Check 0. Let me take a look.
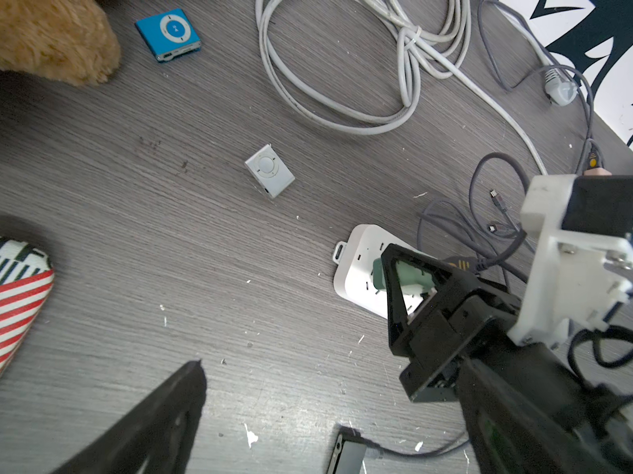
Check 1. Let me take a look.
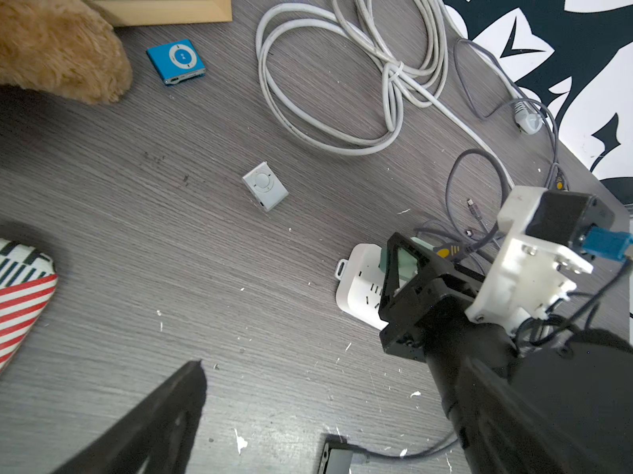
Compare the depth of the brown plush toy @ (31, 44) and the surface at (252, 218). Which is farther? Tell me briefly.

The surface at (252, 218) is the more distant one.

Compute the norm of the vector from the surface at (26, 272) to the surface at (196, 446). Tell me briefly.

Approximately 0.175 m.

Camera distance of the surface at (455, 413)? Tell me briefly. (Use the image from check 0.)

The camera is 0.320 m from the surface at (455, 413).

